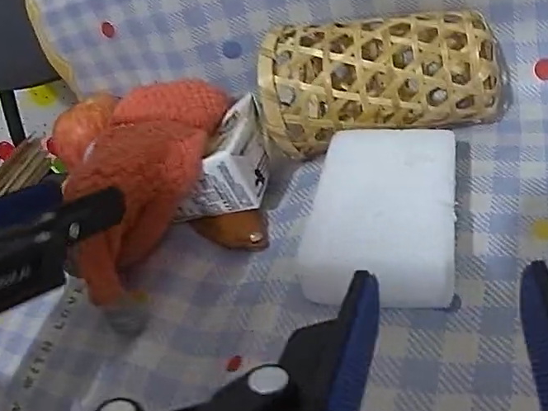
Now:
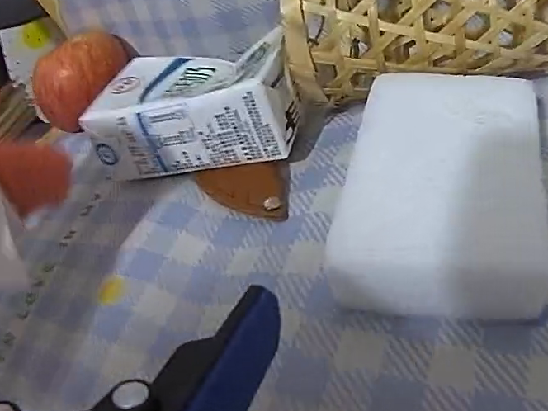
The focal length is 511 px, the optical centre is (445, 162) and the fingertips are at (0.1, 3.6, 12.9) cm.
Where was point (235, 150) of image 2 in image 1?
[218, 204]
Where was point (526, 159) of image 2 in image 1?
[442, 190]
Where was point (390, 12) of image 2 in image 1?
[343, 81]
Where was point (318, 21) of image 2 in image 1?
[288, 90]
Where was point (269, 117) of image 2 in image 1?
[239, 178]
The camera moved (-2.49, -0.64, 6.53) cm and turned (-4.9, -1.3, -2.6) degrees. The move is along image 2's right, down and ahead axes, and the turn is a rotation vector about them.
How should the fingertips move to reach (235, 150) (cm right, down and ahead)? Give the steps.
In image 1: (218, 204)
Lens distortion: too large to triangulate
Depth: about 21.4 cm
Right of the camera: about -9.3 cm
Down from the camera: about -0.5 cm
From the fingertips = (right, down, depth) - fingertips = (-9.3, -0.5, 21.4) - (0.1, 3.6, 12.9) = (-9.4, -4.1, 8.5) cm
Between the fingers? no
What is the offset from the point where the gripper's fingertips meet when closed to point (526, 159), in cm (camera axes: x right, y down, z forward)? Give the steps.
In image 1: (442, 190)
Lens distortion: small
With the camera's turn undone = (442, 190) rotated by (4.9, 1.3, 2.6) degrees = (453, 146)
Shift in x = 453 - 526 = -73 px
Pixels from centre = 453 - 445 = 8 px
Depth = (focal length * move right - pixels from centre * move ahead) / shift = (511 * (-2.49) - 8 * 6.53) / (-73) = (-1272.39 - 52.24) / (-73) = -1324.63 / (-73) = 18.1 cm
Right of the camera = (x - centre x) * depth / focal length = (526 - 445) * 18.1 / 511 = 2.9 cm
Down from the camera = (y - centre y) * depth / focal length = (159 - 162) * 18.1 / 511 = -0.1 cm
From the fingertips = (right, down, depth) - fingertips = (2.9, -0.1, 18.1) - (0.1, 3.6, 12.9) = (2.8, -3.7, 5.2) cm
Between the fingers? no
